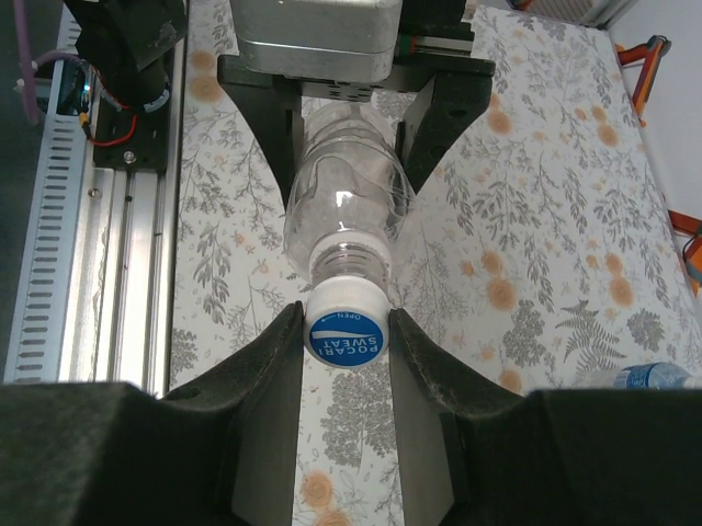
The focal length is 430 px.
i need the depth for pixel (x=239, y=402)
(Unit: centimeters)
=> It's about 3.4 cm away.
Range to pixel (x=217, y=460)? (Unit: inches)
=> Its depth is about 1.2 in.
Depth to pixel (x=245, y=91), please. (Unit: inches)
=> Pixel (x=245, y=91) sits about 6.4 in away.
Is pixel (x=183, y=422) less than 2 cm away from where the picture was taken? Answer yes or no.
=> no
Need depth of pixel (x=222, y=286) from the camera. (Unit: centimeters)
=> The depth is 44.5 cm.
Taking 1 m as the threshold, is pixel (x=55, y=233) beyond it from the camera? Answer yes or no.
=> no
